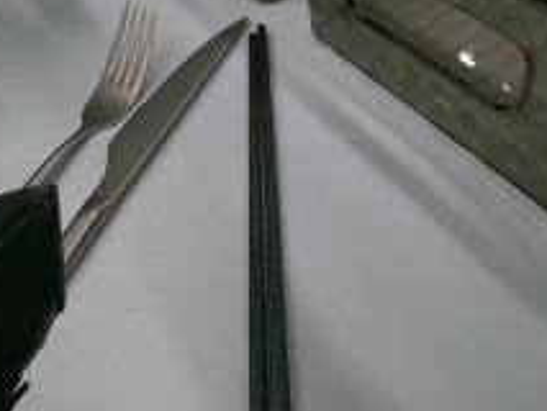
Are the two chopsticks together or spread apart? Together, side by side
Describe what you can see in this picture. A pair of dark chopsticks lies in the middle of a pale surface, with a metal fork and knife to the left. A see-through, grey-green object is partly visible at the top right. Something black pokes in from the left edge.
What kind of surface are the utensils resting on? They are resting on a smooth, plain white or pale grey surface.
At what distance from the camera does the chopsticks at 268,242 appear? 202 mm.
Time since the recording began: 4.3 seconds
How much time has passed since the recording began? 4.3 seconds have passed since the recording began.
